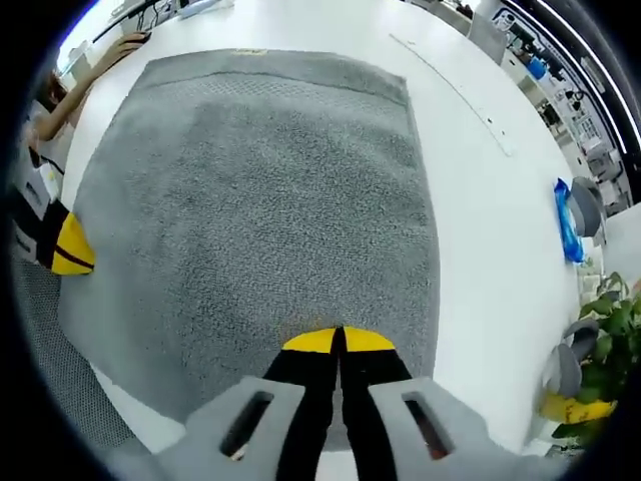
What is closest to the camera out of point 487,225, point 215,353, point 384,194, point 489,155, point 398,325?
point 215,353

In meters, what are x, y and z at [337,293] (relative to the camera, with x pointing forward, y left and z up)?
(0.119, -0.003, -0.035)

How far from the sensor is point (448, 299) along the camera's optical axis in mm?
137

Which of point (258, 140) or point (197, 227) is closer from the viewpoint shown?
point (197, 227)

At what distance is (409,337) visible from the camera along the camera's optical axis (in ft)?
0.39

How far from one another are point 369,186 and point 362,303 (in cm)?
7.6

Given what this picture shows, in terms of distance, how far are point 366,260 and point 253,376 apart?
10.0 cm

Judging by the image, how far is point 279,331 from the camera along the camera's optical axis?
108 millimetres

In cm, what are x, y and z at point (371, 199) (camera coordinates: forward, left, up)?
(13.8, -2.6, 2.2)

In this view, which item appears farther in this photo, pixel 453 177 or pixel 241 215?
pixel 453 177

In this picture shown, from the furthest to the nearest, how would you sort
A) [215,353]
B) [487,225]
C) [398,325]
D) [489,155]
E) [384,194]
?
[489,155] > [487,225] > [384,194] > [398,325] > [215,353]

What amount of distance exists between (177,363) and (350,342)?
0.361ft

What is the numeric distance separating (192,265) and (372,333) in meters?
0.11

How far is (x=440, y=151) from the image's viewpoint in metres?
0.17

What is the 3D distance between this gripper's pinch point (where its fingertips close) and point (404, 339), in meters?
0.04

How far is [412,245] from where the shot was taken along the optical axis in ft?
0.45

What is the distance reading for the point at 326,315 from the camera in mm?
114

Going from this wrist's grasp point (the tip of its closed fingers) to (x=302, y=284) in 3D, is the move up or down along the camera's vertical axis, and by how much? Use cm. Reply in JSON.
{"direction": "up", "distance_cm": 2.6}

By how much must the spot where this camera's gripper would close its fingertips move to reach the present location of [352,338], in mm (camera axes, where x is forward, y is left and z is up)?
(-36, 2, 5)

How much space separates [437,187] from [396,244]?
0.07m

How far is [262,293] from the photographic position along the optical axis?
0.11 meters

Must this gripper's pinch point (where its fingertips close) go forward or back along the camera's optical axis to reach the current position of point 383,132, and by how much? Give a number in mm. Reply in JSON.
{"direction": "forward", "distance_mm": 28}

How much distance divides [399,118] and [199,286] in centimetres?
20.5

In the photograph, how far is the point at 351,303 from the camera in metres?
0.12

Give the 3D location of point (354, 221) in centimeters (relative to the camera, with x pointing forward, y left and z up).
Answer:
(13.2, -1.4, 0.7)

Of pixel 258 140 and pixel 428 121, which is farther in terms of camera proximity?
pixel 428 121

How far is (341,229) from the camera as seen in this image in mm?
129
